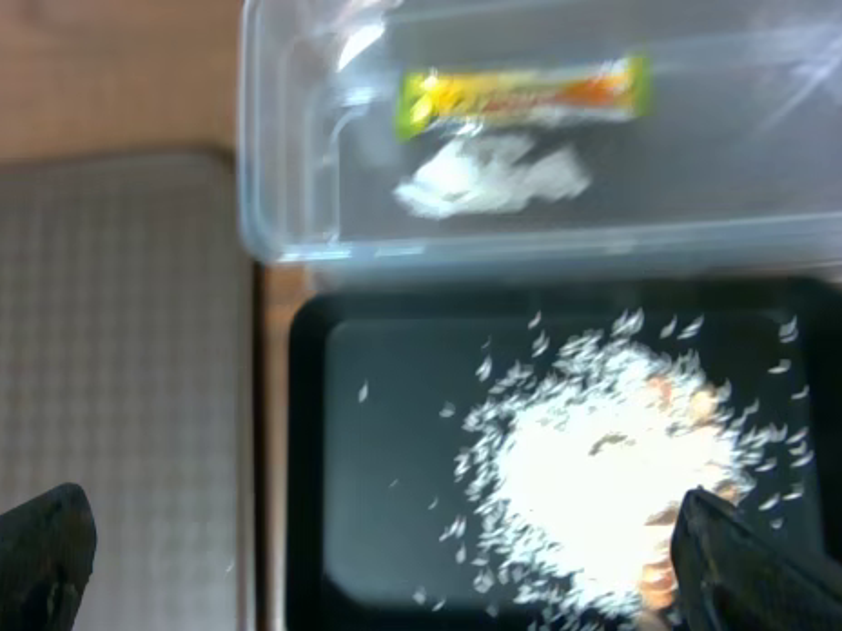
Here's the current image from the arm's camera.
The snack wrapper near [588, 93] lies ahead of the gripper tips, along the gripper axis, by 10.5 inches.
The alignment correction needed for the snack wrapper near [588, 93] in the tool frame is 4.4 inches to the right and 2.1 inches up.
Measured sideways from the fingers, the position of the black tray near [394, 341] is 0.4 inches to the right.
